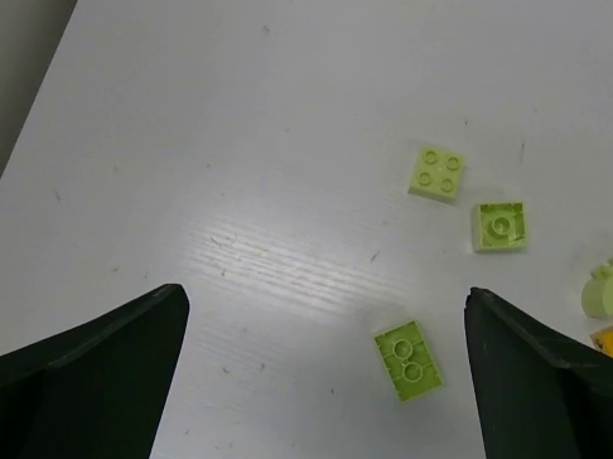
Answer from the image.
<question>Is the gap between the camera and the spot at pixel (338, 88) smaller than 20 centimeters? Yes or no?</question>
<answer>No.</answer>
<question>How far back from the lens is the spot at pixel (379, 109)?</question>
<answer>37.1 centimeters.</answer>
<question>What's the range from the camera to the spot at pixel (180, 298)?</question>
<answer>14.9 centimeters.</answer>
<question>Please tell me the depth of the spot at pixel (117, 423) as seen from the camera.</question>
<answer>10.8 centimeters.</answer>
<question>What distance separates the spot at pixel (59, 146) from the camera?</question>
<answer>39.2 centimeters.</answer>
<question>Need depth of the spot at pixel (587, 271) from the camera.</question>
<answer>33.6 centimeters.</answer>
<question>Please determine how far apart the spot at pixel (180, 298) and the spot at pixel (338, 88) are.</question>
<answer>26.8 centimeters.</answer>
